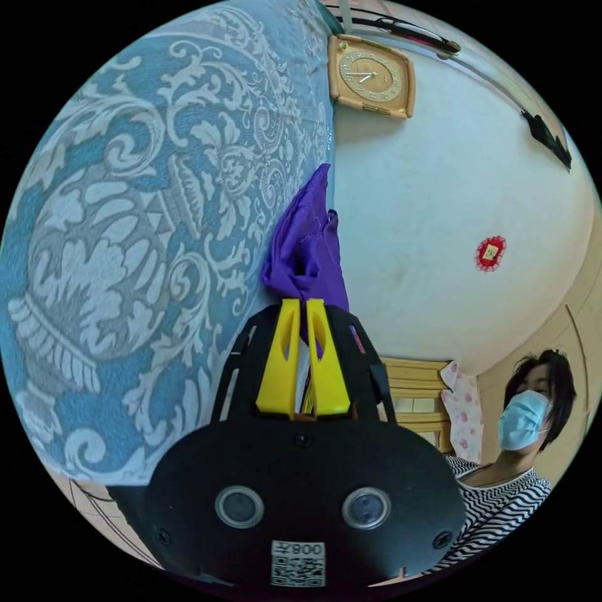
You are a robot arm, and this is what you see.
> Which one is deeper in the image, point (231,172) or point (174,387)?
point (231,172)
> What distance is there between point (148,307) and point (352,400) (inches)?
about 4.2 in
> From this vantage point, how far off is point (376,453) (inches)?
about 1.6 in
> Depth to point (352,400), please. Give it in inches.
about 2.5 in
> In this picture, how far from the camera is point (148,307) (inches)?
about 2.8 in
